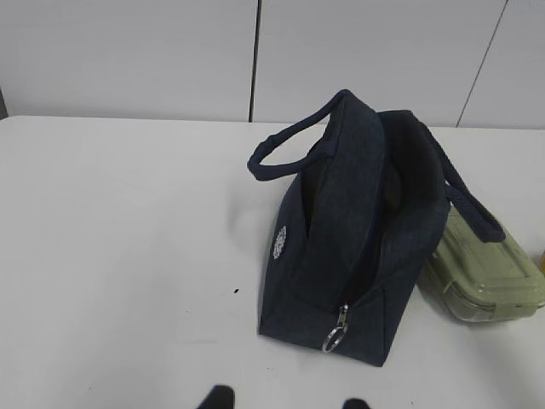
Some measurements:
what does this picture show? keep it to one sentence a dark navy fabric bag with handles sits on a white surface next to an olive green container, with two dark gripper tips at the bottom edge.
Give me the range from the camera to the spot at <193, 304>. (Unit: inches) Leave out the unit. 17.5
How far into the scene is the bag at <358, 231>, counting from the camera in inches? Leave out the unit. 12.6
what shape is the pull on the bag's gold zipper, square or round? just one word silver
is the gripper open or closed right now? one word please open
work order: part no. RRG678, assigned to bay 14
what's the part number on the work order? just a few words it's RRG678
In this picture, how far from the camera is the spot at <22, 192> in inches? Leave out the unit. 21.5
